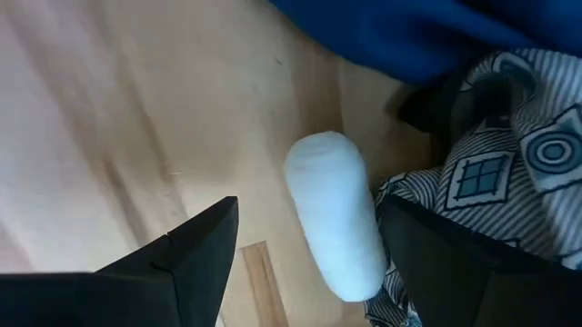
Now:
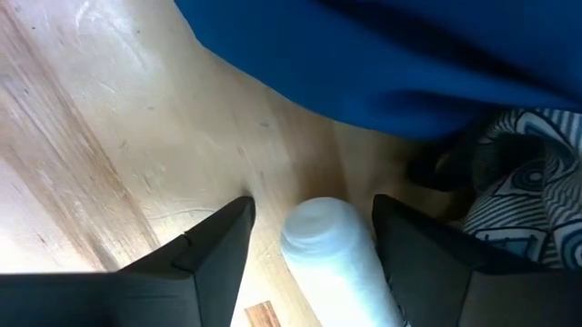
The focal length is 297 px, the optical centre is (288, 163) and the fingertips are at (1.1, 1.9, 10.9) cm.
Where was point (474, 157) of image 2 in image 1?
[454, 105]
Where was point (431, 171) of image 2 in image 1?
[420, 110]
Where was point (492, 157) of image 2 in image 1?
[469, 105]
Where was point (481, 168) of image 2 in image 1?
[458, 119]
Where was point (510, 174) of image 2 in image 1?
[483, 120]
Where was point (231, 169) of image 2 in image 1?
[244, 104]
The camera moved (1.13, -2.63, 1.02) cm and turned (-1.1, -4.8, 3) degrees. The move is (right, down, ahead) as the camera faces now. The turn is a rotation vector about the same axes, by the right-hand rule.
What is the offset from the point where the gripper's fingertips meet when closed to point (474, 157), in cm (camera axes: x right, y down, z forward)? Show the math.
In image 1: (454, 105)
Lens distortion: small
With the camera's turn undone = (454, 105) rotated by (1.1, 4.8, -3) degrees = (485, 86)
Disparity in y = 86 − 157 = -71 px
Pixels from centre = 86 − 163 = -77 px
Depth = (focal length × move down − pixels from centre × move ahead) / disparity = (297 × (-2.63) − (-77) × 1.02) / (-71) = (-781.11 − (-78.54)) / (-71) = -702.57 / (-71) = 9.9 cm
Right of the camera = (x − centre x) × depth / focal length = (474 − 288) × 9.9 / 297 = 6.2 cm
Down from the camera = (y − centre y) × depth / focal length = (157 − 163) × 9.9 / 297 = -0.2 cm
From the fingertips = (right, down, depth) − fingertips = (6.2, -0.2, 9.9) − (1.1, 1.9, 10.9) = (5.1, -2.1, -1.0) cm
Would the fingertips close on that exact spot? no
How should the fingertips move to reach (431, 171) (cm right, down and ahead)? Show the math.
In image 1: (420, 110)
Lens distortion: small
With the camera's turn undone = (420, 110) rotated by (1.1, 4.8, -3) degrees = (448, 94)
Disparity in y = 94 − 171 = -77 px
Pixels from centre = 94 − 163 = -69 px
Depth = (focal length × move down − pixels from centre × move ahead) / disparity = (297 × (-2.63) − (-69) × 1.02) / (-77) = (-781.11 − (-70.38)) / (-77) = -710.73 / (-77) = 9.2 cm
Right of the camera = (x − centre x) × depth / focal length = (431 − 288) × 9.2 / 297 = 4.4 cm
Down from the camera = (y − centre y) × depth / focal length = (171 − 163) × 9.2 / 297 = 0.2 cm
From the fingertips = (right, down, depth) − fingertips = (4.4, 0.2, 9.2) − (1.1, 1.9, 10.9) = (3.3, -1.7, -1.7) cm
Would the fingertips close on that exact spot? no
